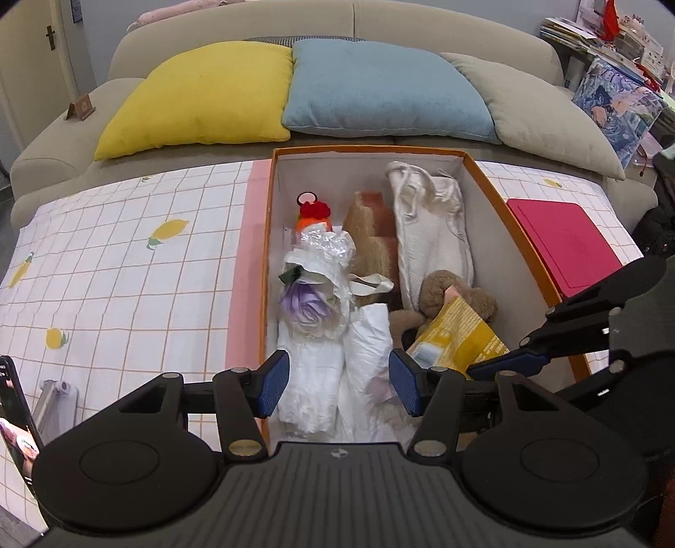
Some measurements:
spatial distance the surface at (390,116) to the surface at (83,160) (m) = 0.717
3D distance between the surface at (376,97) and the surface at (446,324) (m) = 0.456
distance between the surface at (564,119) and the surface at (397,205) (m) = 0.618
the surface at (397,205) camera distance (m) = 0.265
